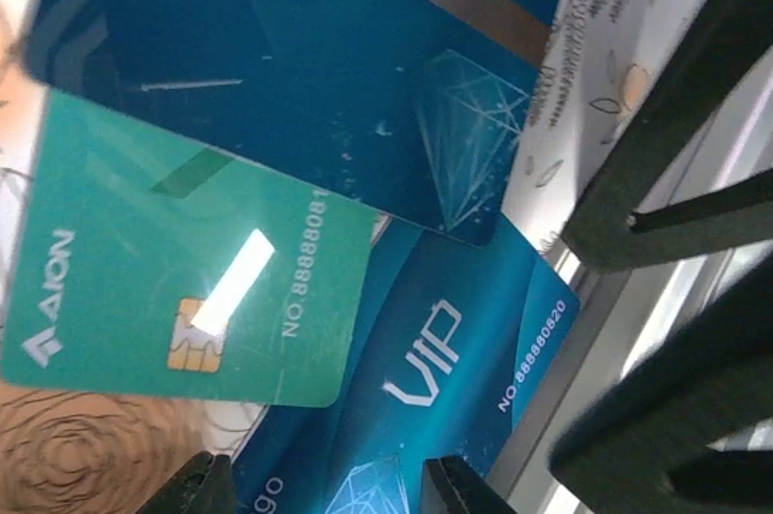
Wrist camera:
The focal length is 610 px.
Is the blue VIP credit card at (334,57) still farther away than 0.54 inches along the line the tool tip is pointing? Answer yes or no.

yes

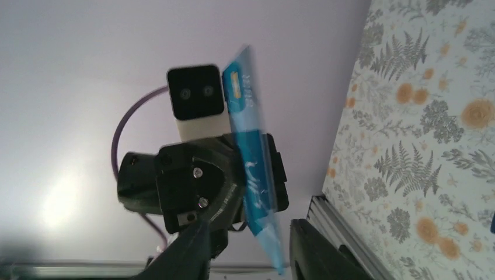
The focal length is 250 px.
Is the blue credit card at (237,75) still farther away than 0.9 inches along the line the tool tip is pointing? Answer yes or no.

yes

